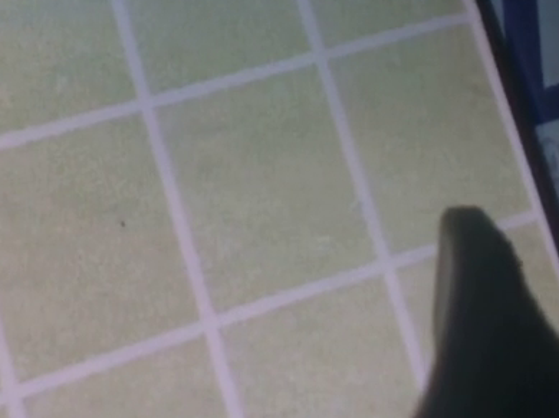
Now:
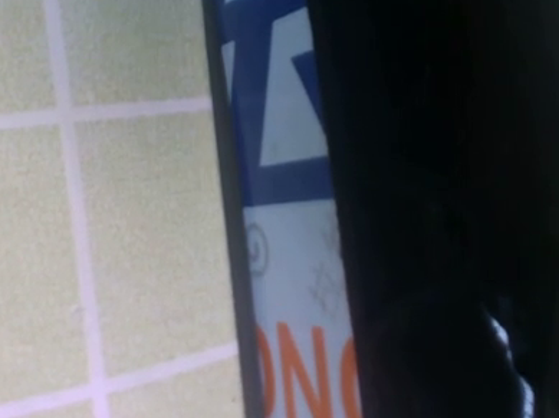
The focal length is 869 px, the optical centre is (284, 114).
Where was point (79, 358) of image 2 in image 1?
[366, 244]
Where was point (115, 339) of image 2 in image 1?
[392, 227]
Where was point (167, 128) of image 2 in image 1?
[403, 53]
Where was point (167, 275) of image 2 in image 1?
[425, 172]
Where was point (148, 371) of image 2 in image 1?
[424, 250]
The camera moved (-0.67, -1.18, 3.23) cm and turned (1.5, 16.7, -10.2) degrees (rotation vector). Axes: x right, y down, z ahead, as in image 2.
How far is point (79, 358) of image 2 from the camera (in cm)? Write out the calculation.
Same point in image 1: (366, 244)
Lens distortion: small
With the camera's turn undone = (366, 244) rotated by (-1.5, -16.7, 10.2) degrees = (84, 260)
Shift in y = 260 − 358 = -98 px
Pixels from centre = 260 − 114 = 146 px
Depth = (focal length × move down − pixels from centre × move ahead) ÷ shift = (869 × (-1.18) − 146 × 3.23) ÷ (-98) = (-1025.42 − 471.58) ÷ (-98) = -1497 ÷ (-98) = 15.3 cm
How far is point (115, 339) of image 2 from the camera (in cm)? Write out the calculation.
Same point in image 1: (392, 227)
Lens distortion: small
With the camera's turn undone = (392, 227) rotated by (-1.5, -16.7, 10.2) degrees = (114, 246)
Shift in y = 246 − 339 = -93 px
Pixels from centre = 246 − 114 = 132 px
Depth = (focal length × move down − pixels from centre × move ahead) ÷ shift = (869 × (-1.18) − 132 × 3.23) ÷ (-93) = (-1025.42 − 426.36) ÷ (-93) = -1451.78 ÷ (-93) = 15.6 cm
